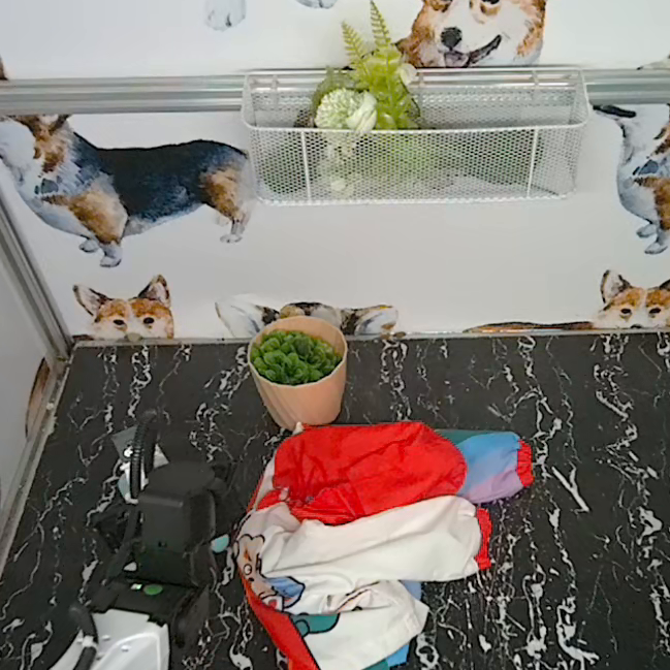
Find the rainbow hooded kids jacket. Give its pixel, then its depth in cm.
(350, 522), 92.3 cm
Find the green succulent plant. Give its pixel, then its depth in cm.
(285, 358), 104.2 cm
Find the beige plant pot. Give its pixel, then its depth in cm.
(294, 407), 105.4 cm
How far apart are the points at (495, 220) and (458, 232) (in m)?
0.056
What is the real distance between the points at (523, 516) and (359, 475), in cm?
23.0
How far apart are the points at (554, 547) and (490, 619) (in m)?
0.134
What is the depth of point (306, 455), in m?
1.041
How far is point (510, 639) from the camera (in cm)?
91.8
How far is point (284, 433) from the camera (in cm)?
112.2
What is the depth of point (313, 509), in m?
0.972
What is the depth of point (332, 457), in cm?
102.8
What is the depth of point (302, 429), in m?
1.072
